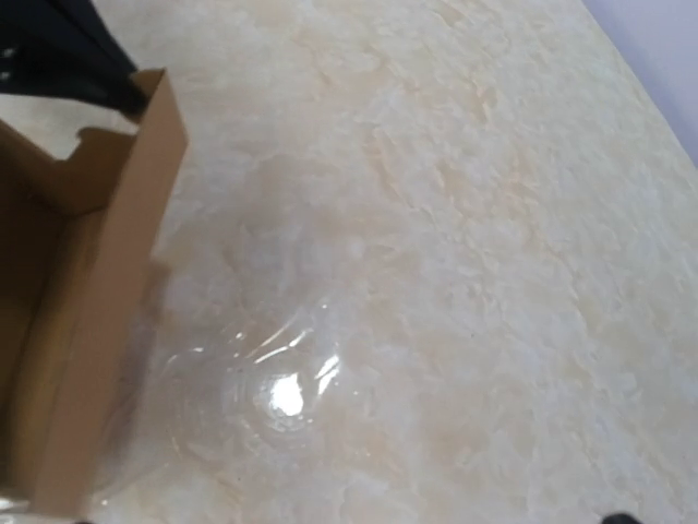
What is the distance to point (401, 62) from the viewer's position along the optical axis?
18.50 inches

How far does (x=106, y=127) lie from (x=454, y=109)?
0.913 feet

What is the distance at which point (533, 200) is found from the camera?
42.7 cm

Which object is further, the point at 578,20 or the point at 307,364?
the point at 578,20

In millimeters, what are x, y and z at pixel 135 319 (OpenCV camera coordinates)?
(-128, 35, 329)

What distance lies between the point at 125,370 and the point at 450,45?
1.293ft

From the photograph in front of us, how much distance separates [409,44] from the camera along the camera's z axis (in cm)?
48.3

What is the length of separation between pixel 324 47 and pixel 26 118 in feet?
0.82

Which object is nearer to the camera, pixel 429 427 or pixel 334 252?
pixel 429 427

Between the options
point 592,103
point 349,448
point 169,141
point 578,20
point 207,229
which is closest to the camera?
point 169,141

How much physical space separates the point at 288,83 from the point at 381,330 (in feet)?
0.70

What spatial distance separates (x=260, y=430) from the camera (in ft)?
1.03

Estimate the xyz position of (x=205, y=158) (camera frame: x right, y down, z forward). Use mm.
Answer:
(-99, -74, 389)

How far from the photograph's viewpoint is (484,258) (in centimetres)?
39.4

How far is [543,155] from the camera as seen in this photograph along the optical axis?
1.483ft

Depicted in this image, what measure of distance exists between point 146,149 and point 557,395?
0.30m

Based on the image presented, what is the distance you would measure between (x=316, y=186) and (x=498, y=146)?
0.16 meters

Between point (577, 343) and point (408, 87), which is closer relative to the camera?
point (577, 343)

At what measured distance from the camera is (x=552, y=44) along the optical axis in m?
0.53

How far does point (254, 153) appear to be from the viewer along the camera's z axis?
39.8cm

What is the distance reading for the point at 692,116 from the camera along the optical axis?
1.639 feet

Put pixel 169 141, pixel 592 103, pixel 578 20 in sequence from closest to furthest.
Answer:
pixel 169 141
pixel 592 103
pixel 578 20

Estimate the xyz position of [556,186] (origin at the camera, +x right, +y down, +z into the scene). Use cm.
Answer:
(17.5, -6.3, 43.9)
